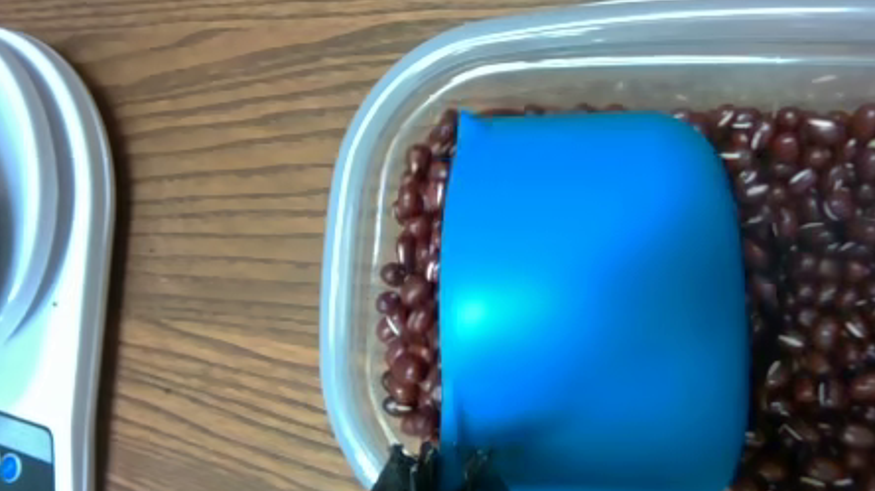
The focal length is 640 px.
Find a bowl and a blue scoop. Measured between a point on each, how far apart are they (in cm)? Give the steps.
Bowl: pixel (757, 32), depth ≈ 12.2 cm
Blue scoop: pixel (594, 346), depth ≈ 9.8 cm
Gap across the image ≈ 6.8 cm
Depth gap = 12.2 - 9.8 = 2.4 cm
Straight-line distance = sqrt(gap across the image^2 + depth gap^2) = sqrt(6.8^2 + 2.4^2) = 7.2 cm
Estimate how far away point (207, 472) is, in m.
0.253
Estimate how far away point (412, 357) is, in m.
0.145
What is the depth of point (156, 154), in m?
0.263
